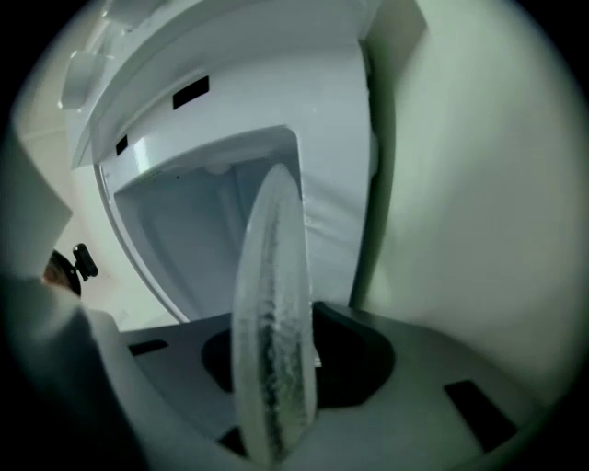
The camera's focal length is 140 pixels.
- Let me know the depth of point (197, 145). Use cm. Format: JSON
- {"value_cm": 6.2}
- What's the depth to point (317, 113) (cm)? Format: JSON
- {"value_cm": 5.2}
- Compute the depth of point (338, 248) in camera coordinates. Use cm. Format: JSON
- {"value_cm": 7.1}
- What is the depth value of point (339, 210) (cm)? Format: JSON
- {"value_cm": 6.3}
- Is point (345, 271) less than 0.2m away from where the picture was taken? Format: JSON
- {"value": true}
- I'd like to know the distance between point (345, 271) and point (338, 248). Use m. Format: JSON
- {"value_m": 0.018}
